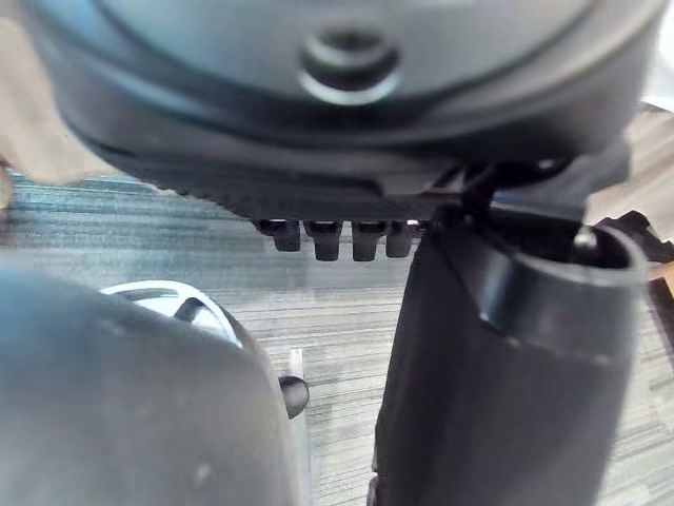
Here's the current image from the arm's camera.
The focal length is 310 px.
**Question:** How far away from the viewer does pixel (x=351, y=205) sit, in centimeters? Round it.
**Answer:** 7 centimeters

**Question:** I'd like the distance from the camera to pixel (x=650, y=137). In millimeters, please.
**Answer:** 411 millimeters

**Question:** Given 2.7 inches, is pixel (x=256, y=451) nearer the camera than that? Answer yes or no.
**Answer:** no

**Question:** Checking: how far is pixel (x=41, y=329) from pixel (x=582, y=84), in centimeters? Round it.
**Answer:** 9 centimeters

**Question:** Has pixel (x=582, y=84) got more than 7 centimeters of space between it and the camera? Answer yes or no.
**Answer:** no

